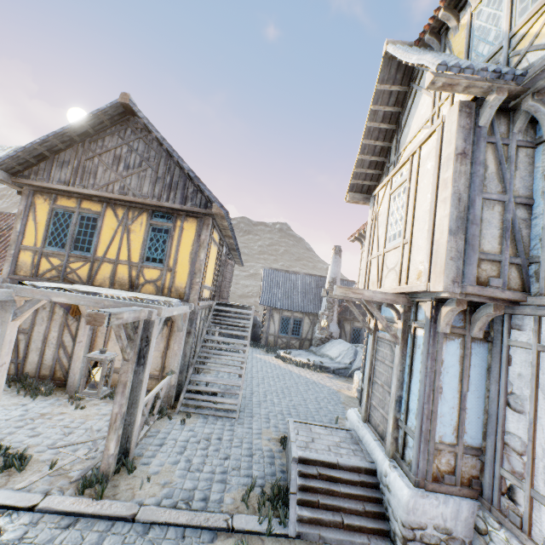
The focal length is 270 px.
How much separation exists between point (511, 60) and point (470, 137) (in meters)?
1.22

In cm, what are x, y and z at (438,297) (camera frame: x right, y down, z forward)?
(264, 40, 435)

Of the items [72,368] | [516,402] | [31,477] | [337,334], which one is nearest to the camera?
[516,402]

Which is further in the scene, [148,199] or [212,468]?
[148,199]

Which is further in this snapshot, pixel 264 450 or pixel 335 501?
pixel 264 450

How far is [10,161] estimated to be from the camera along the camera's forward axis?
7910 millimetres

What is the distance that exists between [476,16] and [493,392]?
6.60 metres

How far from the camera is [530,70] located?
3.66 metres

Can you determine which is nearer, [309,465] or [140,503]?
[140,503]

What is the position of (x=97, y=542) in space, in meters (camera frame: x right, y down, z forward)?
(-2.32, 3.59, 3.61)

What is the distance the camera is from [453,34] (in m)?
5.64

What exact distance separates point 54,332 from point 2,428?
122 inches

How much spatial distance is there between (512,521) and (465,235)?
385 cm

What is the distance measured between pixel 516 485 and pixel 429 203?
416 cm

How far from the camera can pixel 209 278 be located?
34.7ft

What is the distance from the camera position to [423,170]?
5.08 metres

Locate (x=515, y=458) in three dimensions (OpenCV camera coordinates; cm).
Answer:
(330, 253, 370)

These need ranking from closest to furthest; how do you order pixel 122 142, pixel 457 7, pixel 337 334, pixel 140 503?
pixel 140 503, pixel 457 7, pixel 122 142, pixel 337 334

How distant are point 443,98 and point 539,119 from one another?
1722 millimetres

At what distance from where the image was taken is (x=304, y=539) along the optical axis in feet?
13.6

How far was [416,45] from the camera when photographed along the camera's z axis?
20.9 ft

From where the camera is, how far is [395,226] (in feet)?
19.7

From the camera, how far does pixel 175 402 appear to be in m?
8.34
